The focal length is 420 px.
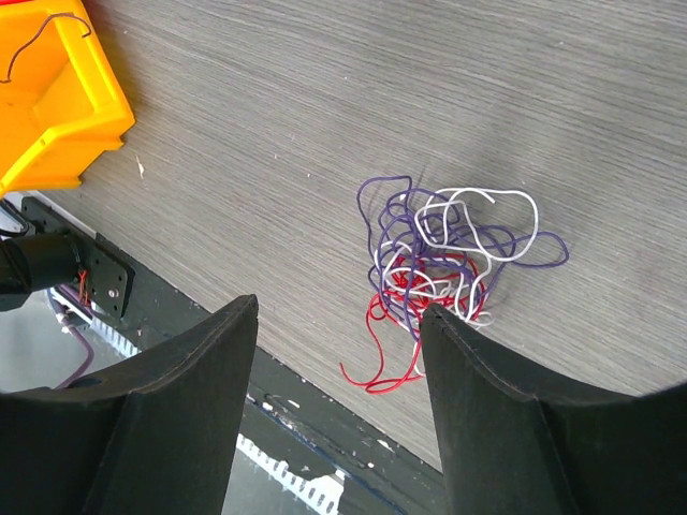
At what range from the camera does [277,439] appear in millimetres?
412

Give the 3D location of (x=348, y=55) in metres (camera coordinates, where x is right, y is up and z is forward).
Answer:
(0.002, 0.145, 0.300)

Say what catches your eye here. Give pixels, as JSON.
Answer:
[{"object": "cables", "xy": [429, 252]}]

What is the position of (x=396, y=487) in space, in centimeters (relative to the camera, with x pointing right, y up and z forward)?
(4.5, -20.1, 36.3)

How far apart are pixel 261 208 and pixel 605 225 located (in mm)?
258

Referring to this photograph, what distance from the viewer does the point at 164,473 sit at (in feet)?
0.245

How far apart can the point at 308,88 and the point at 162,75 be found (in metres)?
0.157

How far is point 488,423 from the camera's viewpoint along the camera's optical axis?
79mm

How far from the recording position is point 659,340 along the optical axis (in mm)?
252

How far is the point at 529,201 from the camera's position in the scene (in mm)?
268

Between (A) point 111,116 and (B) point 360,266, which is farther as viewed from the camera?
(A) point 111,116

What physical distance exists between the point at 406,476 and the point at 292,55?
35.6cm

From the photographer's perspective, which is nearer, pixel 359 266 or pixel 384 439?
pixel 359 266

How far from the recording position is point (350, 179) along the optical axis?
1.053 ft

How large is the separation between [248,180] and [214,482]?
0.963 feet

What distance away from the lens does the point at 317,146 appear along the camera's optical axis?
0.328m

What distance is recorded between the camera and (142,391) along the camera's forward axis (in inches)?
2.64

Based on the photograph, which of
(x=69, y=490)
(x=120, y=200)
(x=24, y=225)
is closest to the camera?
(x=69, y=490)
